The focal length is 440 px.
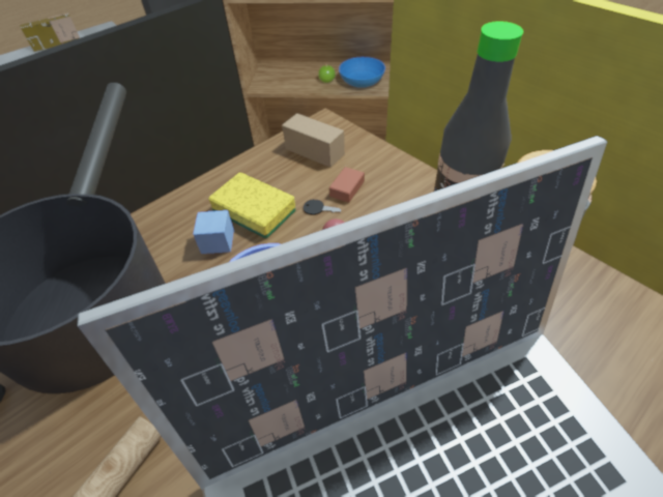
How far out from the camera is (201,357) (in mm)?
252

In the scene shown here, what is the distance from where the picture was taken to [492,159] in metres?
0.389

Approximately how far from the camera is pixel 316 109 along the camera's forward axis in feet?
5.933

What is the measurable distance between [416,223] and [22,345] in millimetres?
309

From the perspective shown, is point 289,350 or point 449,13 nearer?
point 289,350

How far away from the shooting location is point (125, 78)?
734 millimetres

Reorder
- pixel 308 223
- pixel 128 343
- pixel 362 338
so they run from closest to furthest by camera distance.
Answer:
pixel 128 343 → pixel 362 338 → pixel 308 223

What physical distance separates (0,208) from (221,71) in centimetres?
44.6

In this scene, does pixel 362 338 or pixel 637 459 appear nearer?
pixel 362 338

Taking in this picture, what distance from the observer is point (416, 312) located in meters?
0.308

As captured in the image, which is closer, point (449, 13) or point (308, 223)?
point (308, 223)

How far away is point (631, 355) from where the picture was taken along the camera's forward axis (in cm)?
40.2

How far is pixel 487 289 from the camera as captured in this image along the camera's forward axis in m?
0.326

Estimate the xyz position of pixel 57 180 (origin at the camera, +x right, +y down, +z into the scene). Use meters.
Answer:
(-0.466, -0.115, 0.748)

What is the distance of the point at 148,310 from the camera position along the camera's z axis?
21.8 cm

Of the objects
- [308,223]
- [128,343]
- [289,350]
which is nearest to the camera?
[128,343]

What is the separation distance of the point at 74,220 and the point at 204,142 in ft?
1.597

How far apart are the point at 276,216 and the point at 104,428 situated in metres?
0.268

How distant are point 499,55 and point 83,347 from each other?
1.332 feet

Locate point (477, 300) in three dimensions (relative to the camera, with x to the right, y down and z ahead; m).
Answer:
(0.109, 0.039, 0.329)

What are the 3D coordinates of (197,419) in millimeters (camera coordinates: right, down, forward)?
(-86, 110, 283)

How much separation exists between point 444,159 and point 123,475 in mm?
378

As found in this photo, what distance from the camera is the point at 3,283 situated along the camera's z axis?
1.461 feet
